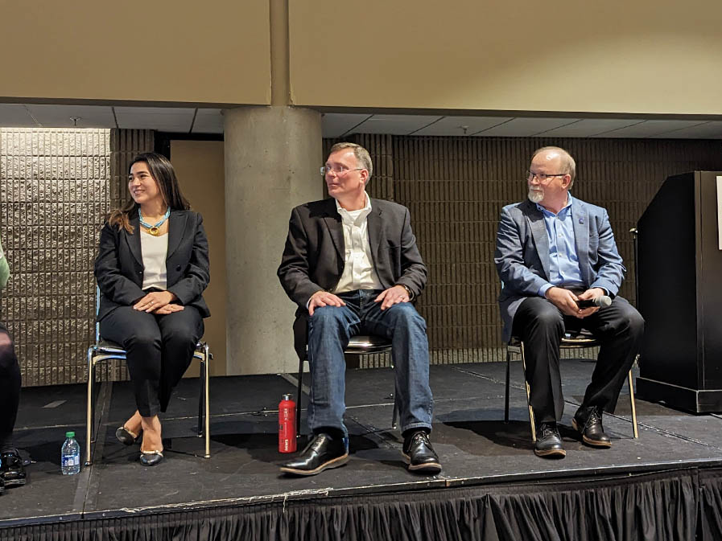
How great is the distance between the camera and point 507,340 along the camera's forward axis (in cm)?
292

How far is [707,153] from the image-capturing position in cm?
721

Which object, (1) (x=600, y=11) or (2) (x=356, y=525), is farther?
(1) (x=600, y=11)

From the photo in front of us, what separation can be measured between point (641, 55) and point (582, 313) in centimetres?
362

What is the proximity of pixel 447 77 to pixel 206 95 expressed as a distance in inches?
72.3

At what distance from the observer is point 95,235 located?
5867 millimetres

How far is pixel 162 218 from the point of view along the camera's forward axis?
111 inches

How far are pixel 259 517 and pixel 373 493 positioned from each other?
366mm

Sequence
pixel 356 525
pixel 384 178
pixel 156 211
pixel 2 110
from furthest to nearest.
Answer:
pixel 384 178
pixel 2 110
pixel 156 211
pixel 356 525

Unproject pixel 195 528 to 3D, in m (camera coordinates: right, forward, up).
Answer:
(-0.50, 2.02, -0.78)

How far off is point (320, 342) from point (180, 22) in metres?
3.28

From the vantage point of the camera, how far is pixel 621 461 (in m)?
2.49

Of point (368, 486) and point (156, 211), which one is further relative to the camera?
point (156, 211)

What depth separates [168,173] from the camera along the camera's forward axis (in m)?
2.79

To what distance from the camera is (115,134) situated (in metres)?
5.80

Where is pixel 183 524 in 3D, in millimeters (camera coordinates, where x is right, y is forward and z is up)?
(-535, 2017, -769)

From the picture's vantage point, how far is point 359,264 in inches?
111

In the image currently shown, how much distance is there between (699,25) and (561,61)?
4.03ft

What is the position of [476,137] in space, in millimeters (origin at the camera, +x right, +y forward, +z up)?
(1134, 6778, 1315)

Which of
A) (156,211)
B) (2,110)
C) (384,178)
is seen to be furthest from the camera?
(384,178)

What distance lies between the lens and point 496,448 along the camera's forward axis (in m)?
2.64

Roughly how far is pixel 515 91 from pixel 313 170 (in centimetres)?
171

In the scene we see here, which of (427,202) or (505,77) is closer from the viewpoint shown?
(505,77)
